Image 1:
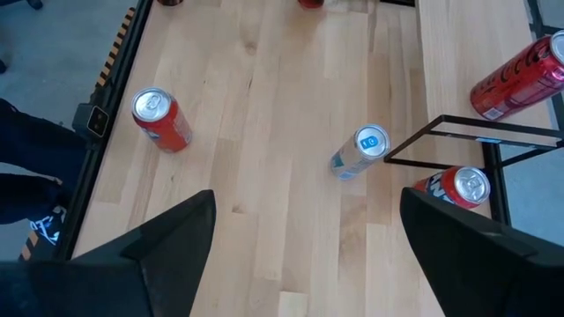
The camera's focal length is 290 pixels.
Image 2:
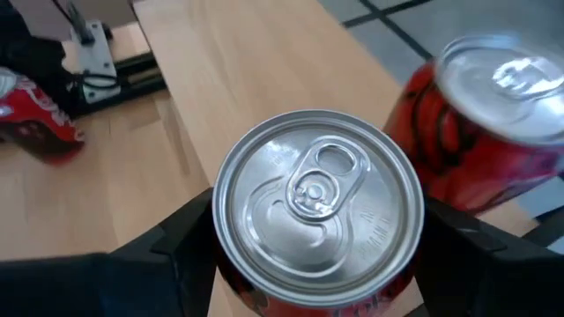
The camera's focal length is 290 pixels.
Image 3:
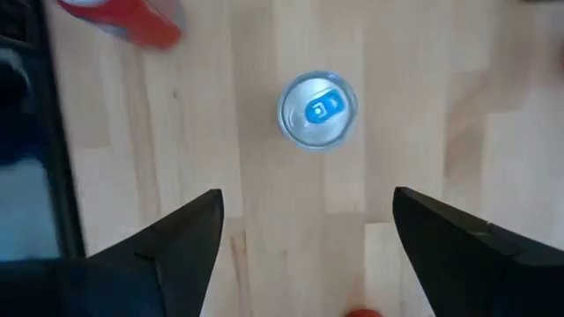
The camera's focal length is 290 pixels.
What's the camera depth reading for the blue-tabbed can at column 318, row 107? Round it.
18 centimetres

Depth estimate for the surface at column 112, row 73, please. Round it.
30 centimetres

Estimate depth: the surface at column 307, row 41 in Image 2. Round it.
30 centimetres

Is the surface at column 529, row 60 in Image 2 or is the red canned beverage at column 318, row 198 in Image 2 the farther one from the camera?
the surface at column 529, row 60 in Image 2

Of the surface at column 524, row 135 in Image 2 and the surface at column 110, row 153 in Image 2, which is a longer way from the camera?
the surface at column 110, row 153 in Image 2

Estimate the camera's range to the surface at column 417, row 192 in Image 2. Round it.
8 centimetres

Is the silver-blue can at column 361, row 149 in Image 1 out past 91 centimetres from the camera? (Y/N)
N

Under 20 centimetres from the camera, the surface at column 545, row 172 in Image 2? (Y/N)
Y

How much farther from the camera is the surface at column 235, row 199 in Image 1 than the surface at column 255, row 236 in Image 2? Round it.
42 centimetres

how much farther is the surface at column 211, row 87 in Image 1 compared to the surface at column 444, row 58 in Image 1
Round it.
11 centimetres

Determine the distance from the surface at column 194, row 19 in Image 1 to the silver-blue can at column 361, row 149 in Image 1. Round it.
45 centimetres

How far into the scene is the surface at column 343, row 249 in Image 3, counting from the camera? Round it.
34 centimetres

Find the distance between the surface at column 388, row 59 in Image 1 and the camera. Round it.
62 centimetres

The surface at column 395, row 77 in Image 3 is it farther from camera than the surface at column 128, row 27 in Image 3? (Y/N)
Y

